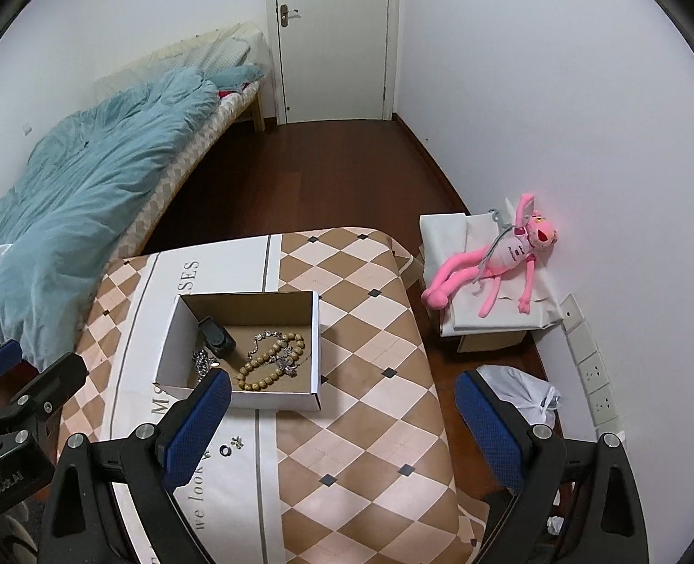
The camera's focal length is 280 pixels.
Need depth of the pink plush toy @ <496, 259> from the camera. (in cm) Just the number. 71.7
the depth at the black watch @ <215, 336>? (in cm) Just the number. 29.2
From the camera, how far is the table @ <371, 346>? (in cm) Just the number. 34.7
In this image, which is closer: the white plastic bag @ <524, 392> or the cardboard box @ <315, 342>? cardboard box
The spot at <324, 91> or the spot at <403, 321>, farther from camera? spot at <324, 91>
I need to know which of the spot at <246, 71> and the spot at <268, 517> is farther from the camera. spot at <246, 71>
